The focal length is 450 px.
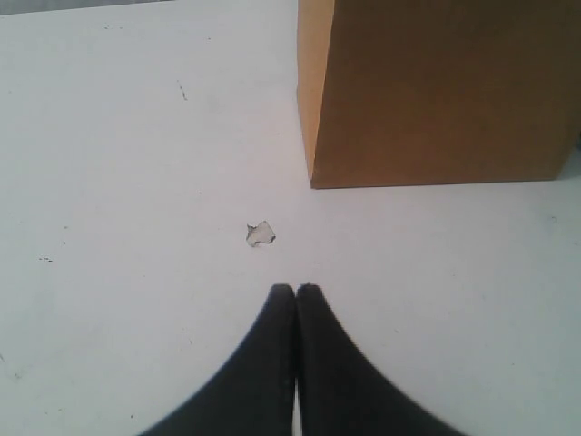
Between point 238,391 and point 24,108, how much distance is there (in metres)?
0.500

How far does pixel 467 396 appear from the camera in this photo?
0.248 m

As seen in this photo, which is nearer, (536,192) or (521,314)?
(521,314)

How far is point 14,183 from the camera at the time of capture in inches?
15.00

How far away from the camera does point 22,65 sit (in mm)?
550

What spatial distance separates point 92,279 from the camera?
30.5 centimetres

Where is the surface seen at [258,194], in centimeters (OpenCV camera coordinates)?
(-2.6, -0.3, 37.3)

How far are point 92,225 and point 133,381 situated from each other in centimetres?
13.8

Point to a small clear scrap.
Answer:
[260, 232]

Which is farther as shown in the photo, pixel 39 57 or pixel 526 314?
pixel 39 57

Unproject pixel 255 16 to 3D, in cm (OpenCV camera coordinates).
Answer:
(-5.1, -27.8, 69.0)

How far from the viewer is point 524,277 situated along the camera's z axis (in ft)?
1.025

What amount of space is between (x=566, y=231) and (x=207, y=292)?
0.275 metres

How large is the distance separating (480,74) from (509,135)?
7.0 centimetres

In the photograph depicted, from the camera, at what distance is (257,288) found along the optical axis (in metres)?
0.301

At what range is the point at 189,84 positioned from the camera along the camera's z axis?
52.2 cm

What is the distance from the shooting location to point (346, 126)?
32.3 cm

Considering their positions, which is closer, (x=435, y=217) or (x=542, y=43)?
(x=542, y=43)
